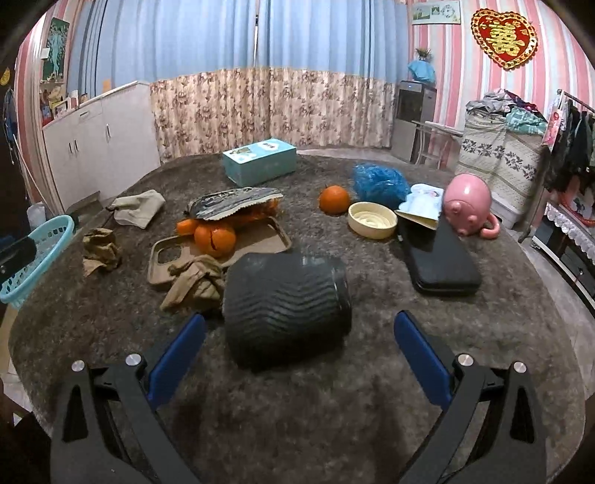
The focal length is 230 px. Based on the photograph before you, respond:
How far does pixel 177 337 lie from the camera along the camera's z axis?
81 millimetres

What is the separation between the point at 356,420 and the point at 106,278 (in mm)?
268

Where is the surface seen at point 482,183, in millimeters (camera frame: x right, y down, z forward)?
(267, -89, 244)

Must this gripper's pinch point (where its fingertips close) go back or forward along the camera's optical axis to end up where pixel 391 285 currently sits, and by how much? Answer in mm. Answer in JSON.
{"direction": "forward", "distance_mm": 64}

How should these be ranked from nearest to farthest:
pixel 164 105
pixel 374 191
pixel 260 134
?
1. pixel 374 191
2. pixel 164 105
3. pixel 260 134

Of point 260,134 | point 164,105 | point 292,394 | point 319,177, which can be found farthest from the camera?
point 260,134

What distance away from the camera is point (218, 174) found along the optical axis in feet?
1.286

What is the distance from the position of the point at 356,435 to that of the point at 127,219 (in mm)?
355

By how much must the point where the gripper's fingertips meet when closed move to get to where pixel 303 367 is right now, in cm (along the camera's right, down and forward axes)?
(0.2, 4.1, 0.2)

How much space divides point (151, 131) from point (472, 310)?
206.2 cm

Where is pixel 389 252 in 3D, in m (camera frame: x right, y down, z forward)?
(0.097, 0.008, 0.233)

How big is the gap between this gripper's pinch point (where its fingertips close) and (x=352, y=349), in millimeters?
52

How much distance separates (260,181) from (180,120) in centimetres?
211.0

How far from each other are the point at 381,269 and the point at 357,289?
38mm

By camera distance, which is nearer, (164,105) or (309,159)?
(309,159)

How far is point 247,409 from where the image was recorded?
0.352ft

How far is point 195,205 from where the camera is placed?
0.823ft

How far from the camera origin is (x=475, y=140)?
54.17 inches

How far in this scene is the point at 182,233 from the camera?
0.764ft

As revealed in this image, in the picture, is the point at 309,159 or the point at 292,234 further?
the point at 309,159

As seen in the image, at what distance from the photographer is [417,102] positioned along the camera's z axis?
2.008 meters

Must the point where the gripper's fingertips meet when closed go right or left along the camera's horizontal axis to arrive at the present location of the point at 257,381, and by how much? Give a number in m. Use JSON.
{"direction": "left", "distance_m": 0.026}

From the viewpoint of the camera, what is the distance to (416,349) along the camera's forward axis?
0.082 metres

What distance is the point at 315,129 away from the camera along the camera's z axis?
2375 mm

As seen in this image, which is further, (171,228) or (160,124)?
(160,124)

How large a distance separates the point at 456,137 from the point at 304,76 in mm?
1720

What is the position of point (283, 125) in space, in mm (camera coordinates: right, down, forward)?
(-152, -1275, 2216)
